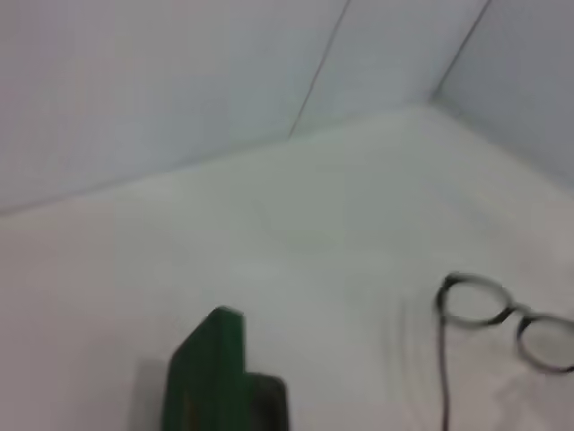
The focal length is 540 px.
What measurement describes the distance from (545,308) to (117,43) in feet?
1.68

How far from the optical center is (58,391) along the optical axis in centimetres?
32.9

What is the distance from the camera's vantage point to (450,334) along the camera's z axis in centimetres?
50.8

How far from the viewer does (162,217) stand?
18.94 inches

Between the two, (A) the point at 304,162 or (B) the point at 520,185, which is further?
(B) the point at 520,185

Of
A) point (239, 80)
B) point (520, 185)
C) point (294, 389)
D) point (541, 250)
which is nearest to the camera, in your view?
point (294, 389)

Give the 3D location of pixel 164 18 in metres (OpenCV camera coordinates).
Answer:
(-0.083, -0.142, 0.392)

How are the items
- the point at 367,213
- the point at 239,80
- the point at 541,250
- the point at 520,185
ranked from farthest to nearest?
1. the point at 520,185
2. the point at 541,250
3. the point at 367,213
4. the point at 239,80

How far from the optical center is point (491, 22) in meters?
0.84

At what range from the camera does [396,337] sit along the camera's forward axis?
47.8 cm

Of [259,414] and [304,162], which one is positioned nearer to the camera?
[259,414]

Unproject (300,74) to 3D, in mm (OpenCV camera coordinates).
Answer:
(20, -151, 576)

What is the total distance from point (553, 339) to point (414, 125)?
433 millimetres

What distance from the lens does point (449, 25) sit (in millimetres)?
803

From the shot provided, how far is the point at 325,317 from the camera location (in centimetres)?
46.2

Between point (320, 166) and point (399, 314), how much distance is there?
22.7 centimetres

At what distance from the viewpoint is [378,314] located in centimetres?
49.1

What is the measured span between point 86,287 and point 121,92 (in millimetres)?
145

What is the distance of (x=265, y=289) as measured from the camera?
1.513 feet

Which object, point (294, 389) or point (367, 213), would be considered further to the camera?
point (367, 213)

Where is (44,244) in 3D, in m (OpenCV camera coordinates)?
(-0.176, 0.020, 0.410)

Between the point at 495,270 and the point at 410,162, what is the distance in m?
0.21

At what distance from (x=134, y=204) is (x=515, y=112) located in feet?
2.09
